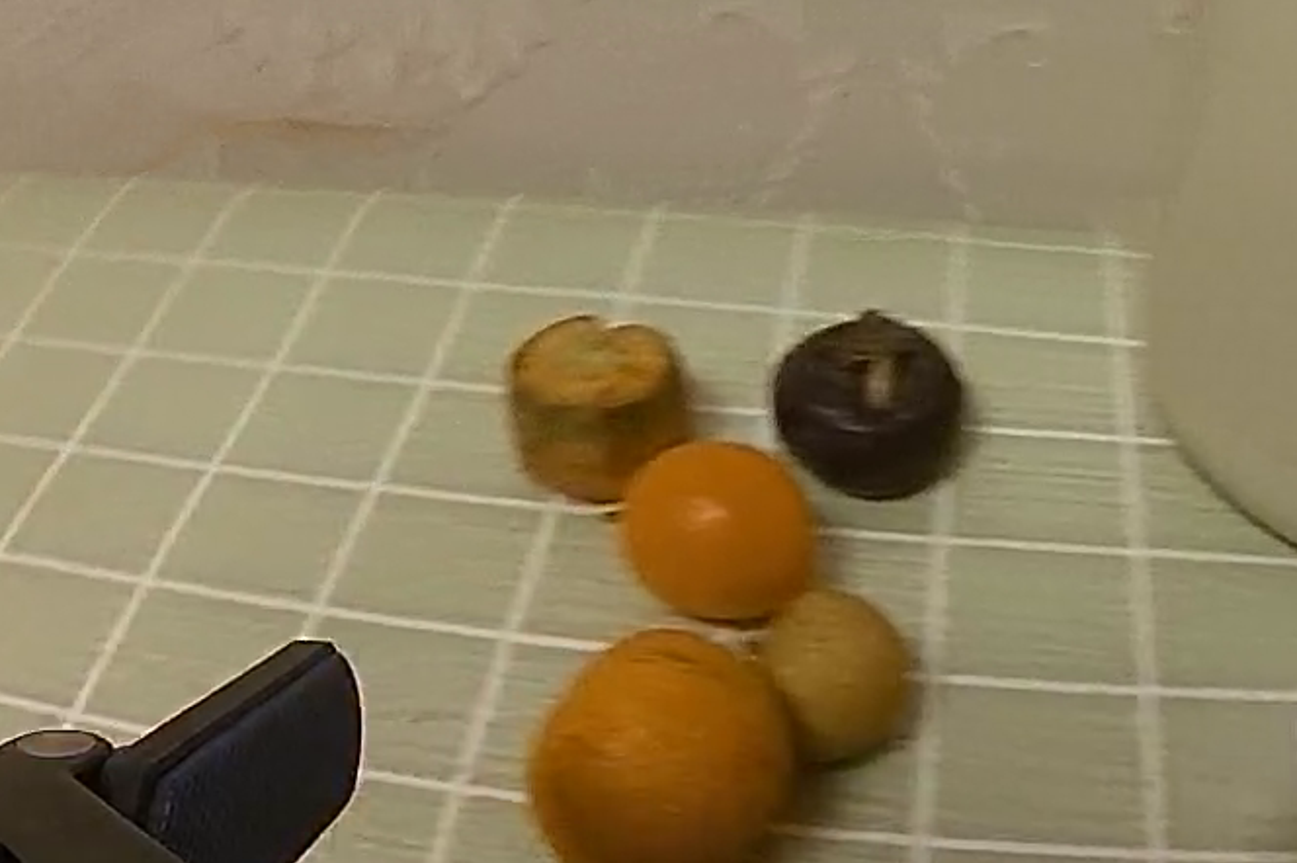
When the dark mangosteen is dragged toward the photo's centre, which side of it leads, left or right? left
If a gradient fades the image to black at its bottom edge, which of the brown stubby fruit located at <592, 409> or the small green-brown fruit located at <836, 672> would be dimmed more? the small green-brown fruit
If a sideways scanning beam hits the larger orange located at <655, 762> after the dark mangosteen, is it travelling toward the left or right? left
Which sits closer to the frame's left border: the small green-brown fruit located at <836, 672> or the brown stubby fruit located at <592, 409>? the brown stubby fruit
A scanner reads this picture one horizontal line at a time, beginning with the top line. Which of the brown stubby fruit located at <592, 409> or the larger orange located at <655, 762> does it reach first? the brown stubby fruit
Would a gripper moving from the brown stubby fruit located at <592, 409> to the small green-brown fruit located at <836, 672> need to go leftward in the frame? no
